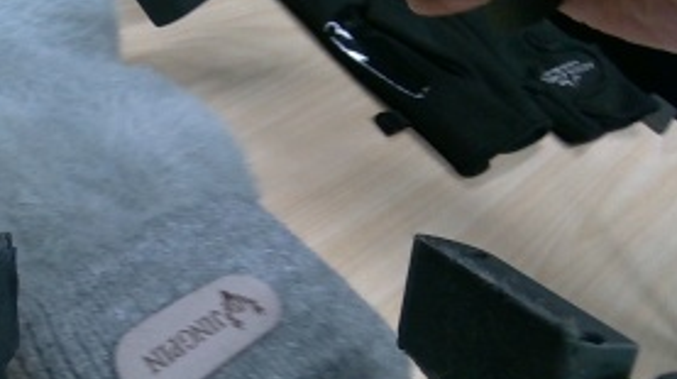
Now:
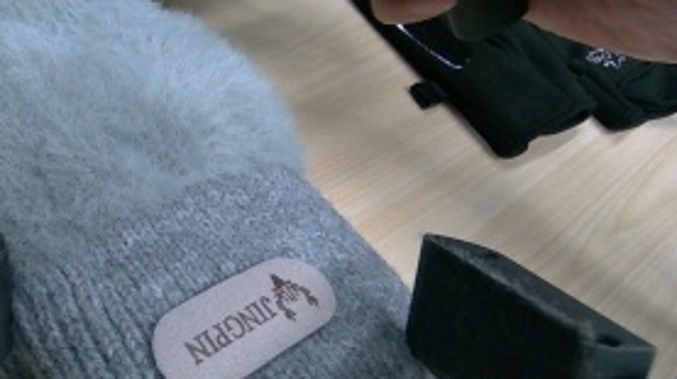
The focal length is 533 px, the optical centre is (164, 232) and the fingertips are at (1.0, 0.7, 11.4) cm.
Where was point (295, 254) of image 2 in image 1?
[246, 270]
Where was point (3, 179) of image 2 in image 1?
out of view
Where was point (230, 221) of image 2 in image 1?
[187, 247]
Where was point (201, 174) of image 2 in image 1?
[159, 209]
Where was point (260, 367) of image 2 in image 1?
[211, 372]
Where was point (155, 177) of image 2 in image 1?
[117, 215]
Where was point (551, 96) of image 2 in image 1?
[508, 117]
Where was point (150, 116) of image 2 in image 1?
[110, 163]
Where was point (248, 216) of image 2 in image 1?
[203, 241]
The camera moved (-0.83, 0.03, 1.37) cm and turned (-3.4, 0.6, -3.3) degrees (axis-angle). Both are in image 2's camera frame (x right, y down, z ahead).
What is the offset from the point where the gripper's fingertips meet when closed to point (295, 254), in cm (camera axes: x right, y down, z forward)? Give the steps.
Match in image 1: (246, 270)
Lens distortion: small
Without the rotation = (246, 270) rotated by (3.4, -0.6, 3.3) degrees = (239, 243)
Shift in x = 239 - 295 = -56 px
Pixels from centre = 239 - 164 = 75 px
Depth = (focal length × move right - pixels from centre × move ahead) / shift = (533 × (-0.83) - 75 × 1.37) / (-56) = (-442.39 - 102.75) / (-56) = -545.14 / (-56) = 9.7 cm
Right of the camera = (x - centre x) × depth / focal length = (295 - 164) × 9.7 / 533 = 2.4 cm
Down from the camera = (y - centre y) × depth / focal length = (254 - 232) × 9.7 / 533 = 0.4 cm
From the fingertips = (right, down, depth) - fingertips = (2.4, 0.4, 9.7) - (1.0, 0.7, 11.4) = (1.4, -0.3, -1.7) cm
Between the fingers? yes
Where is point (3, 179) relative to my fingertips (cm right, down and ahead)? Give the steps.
Match in image 1: out of view, so can't triangulate
Depth by eye ≈ 10.1 cm
Right of the camera = (x - centre x) × depth / focal length = (3 - 164) × 10.1 / 533 = -3.1 cm
Down from the camera = (y - centre y) × depth / focal length = (179 - 232) × 10.1 / 533 = -1.0 cm
From the fingertips = (right, down, depth) - fingertips = (-3.1, -1.0, 10.1) - (1.0, 0.7, 11.4) = (-4.1, -1.7, -1.3) cm
Between the fingers? no
